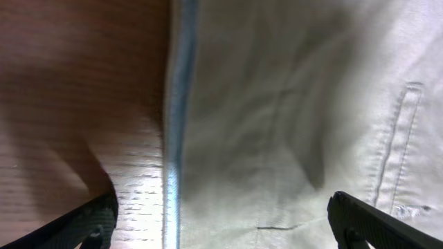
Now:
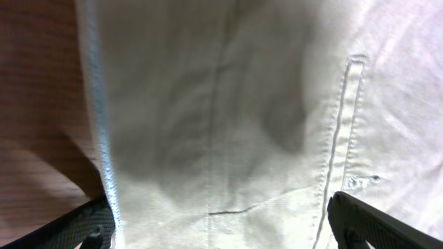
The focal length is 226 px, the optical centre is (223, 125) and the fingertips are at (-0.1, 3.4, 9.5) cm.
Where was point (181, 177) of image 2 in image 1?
[237, 191]
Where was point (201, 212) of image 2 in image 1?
[250, 225]
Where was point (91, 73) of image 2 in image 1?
[172, 91]
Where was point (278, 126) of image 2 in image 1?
[326, 148]
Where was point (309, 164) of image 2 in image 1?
[355, 187]
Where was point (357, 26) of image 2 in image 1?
[418, 56]
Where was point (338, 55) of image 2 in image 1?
[395, 83]
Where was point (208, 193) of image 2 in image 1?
[258, 207]
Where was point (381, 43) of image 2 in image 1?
[440, 71]
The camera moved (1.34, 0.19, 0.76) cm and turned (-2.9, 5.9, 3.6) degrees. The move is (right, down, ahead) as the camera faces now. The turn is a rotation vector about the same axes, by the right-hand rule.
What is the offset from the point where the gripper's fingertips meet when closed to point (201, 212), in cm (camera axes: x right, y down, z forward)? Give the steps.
In image 1: (250, 225)
Lens distortion: small
Corrected for the turn = (250, 225) rotated by (2.9, -5.9, -3.6) degrees = (232, 210)
Shift in x = 232 − 201 = 31 px
Pixels from centre = 232 − 223 = 9 px
Depth = (focal length × move right − pixels from centre × move ahead) / shift = (226 × 1.34 − 9 × 0.76) / 31 = (302.84 − 6.84) / 31 = 296 / 31 = 9.5 cm
Right of the camera = (x − centre x) × depth / focal length = (201 − 223) × 9.5 / 226 = -0.9 cm
Down from the camera = (y − centre y) × depth / focal length = (212 − 125) × 9.5 / 226 = 3.7 cm
Offset = (right, down, depth) − fingertips = (-0.9, 3.7, 9.5) − (-0.1, 3.4, 9.5) = (-0.8, 0.3, 0.0) cm
Is that point where the fingertips would close? yes
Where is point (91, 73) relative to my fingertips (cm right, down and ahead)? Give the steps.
In image 1: (172, 91)
Lens distortion: small
Corrected for the turn = (172, 91) rotated by (2.9, -5.9, -3.6) degrees = (144, 82)
Shift in x = 144 − 91 = 53 px
Pixels from centre = 144 − 223 = -79 px
Depth = (focal length × move right − pixels from centre × move ahead) / shift = (226 × 1.34 − (-79) × 0.76) / 53 = (302.84 − (-60.04)) / 53 = 362.88 / 53 = 6.8 cm
Right of the camera = (x − centre x) × depth / focal length = (91 − 223) × 6.8 / 226 = -4.0 cm
Down from the camera = (y − centre y) × depth / focal length = (73 − 125) × 6.8 / 226 = -1.6 cm
Offset = (right, down, depth) − fingertips = (-4.0, -1.6, 6.8) − (-0.1, 3.4, 9.5) = (-3.9, -5.0, -2.7) cm
Is that point where the fingertips would close? no
